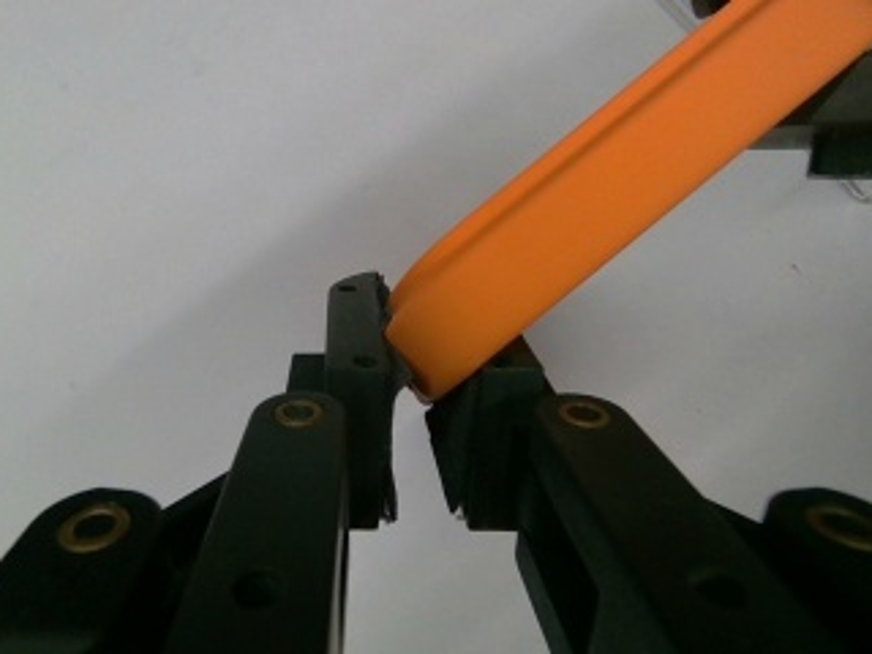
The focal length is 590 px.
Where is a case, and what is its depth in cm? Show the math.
Position in the image: (622, 175)
Opposite edges: (587, 121), (662, 214)
Apparent size = sqrt((662 - 587)^2 + (214 - 121)^2) = 119 px
Real size: about 1.8 cm
Depth = focal length * real size / apparent size = 590 * 1.8 / 119 = 8.9 cm
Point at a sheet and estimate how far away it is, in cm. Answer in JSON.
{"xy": [64, 205], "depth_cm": 26.5}
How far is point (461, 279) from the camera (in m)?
0.090
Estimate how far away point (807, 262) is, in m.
0.250
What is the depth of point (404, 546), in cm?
24.0
